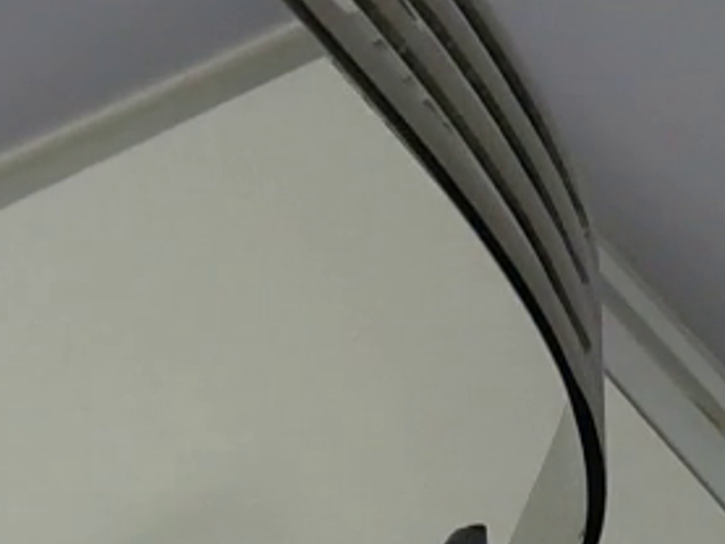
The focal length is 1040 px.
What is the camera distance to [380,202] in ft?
1.578

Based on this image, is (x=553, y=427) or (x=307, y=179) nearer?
(x=553, y=427)

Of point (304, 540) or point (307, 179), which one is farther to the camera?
point (307, 179)

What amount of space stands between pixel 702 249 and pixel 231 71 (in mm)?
248

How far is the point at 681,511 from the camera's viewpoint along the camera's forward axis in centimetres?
38.1

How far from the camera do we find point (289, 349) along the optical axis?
43.8 cm

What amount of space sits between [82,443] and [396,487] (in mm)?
123

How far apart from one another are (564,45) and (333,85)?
4.70 inches

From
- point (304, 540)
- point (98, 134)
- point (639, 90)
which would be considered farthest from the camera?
point (98, 134)

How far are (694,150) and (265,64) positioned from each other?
0.228 meters

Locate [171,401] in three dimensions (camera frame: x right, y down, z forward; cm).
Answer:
(-7.5, 5.2, 42.8)

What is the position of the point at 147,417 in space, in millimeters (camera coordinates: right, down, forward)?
(-83, 58, 424)

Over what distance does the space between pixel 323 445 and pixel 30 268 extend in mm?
154

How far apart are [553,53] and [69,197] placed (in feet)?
0.738

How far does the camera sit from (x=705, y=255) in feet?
1.434

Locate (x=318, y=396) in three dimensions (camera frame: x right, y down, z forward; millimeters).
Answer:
(-17, 50, 424)

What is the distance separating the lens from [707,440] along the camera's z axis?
16.32 inches

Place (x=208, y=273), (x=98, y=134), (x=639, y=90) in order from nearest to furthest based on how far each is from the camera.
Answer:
(x=639, y=90) → (x=208, y=273) → (x=98, y=134)

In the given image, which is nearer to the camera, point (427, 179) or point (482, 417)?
point (482, 417)

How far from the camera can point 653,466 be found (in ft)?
1.289

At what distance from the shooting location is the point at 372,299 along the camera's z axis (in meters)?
0.450

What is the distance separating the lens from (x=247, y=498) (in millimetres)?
400

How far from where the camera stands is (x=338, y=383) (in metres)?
0.426
